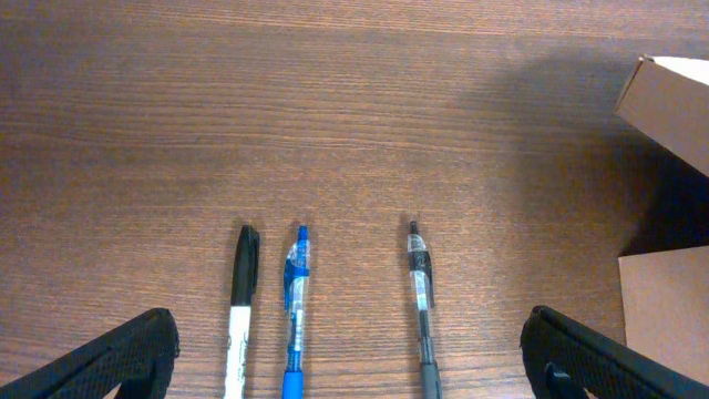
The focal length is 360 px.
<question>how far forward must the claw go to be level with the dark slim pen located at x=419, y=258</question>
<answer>Around 12.1 centimeters</answer>
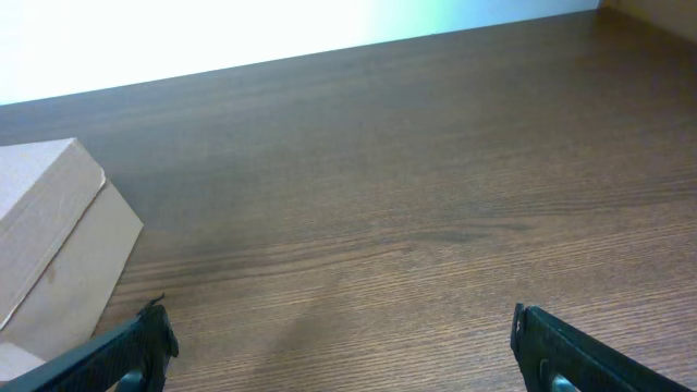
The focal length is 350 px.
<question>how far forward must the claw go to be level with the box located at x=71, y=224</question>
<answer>Around 13.9 centimeters</answer>
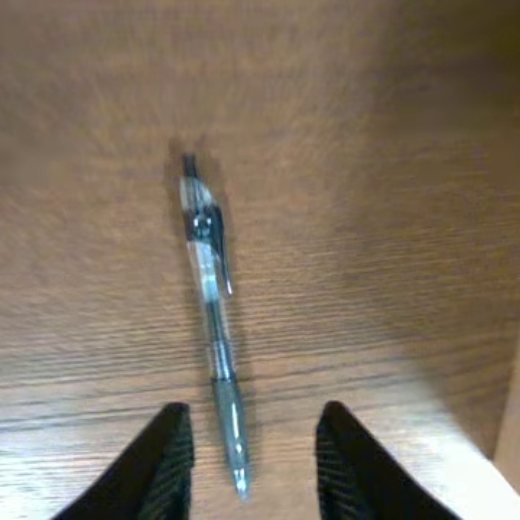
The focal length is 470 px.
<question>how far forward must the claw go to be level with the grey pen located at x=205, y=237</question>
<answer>Around 9.4 centimeters</answer>
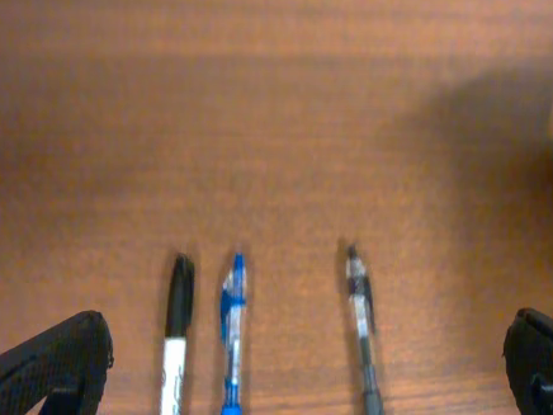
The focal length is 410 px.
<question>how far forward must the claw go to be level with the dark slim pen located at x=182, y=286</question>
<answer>Around 13.0 centimeters</answer>
